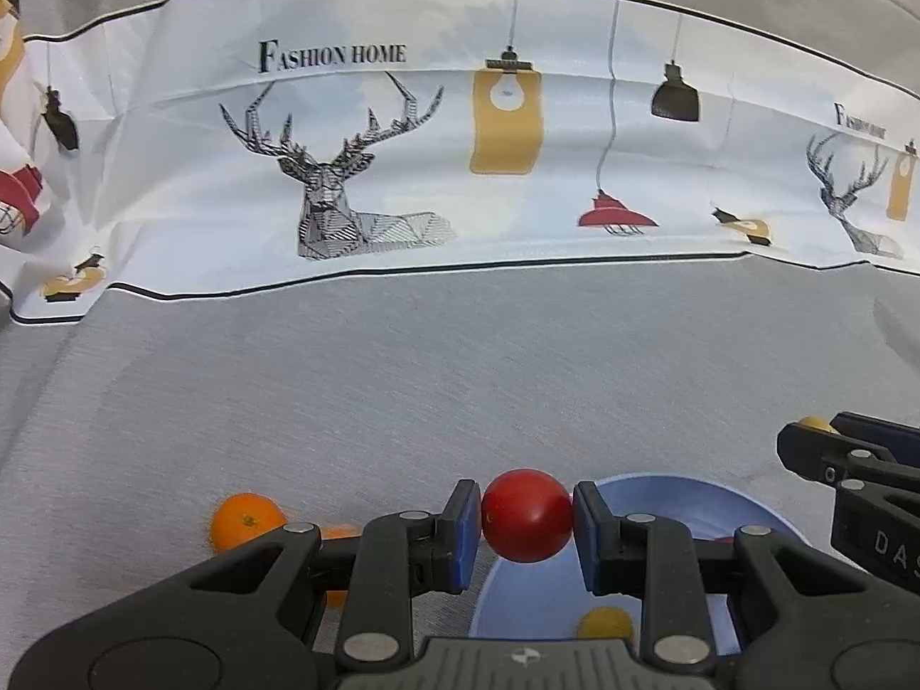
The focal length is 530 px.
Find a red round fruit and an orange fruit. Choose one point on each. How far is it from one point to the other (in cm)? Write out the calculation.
Red round fruit: pixel (526, 507), depth ≈ 14.5 cm
Orange fruit: pixel (245, 517), depth ≈ 20.6 cm
Gap across the image ≈ 13.0 cm
Depth gap = 20.6 - 14.5 = 6.1 cm
Total distance = √(gap across the image² + depth gap²) = √(13.0² + 6.1²) = 14.4 cm
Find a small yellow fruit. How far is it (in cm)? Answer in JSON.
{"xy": [605, 619], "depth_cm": 22.3}
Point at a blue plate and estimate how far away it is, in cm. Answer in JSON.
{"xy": [542, 600], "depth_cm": 23.4}
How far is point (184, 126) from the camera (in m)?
0.345
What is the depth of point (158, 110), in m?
0.326
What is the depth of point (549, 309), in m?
0.377
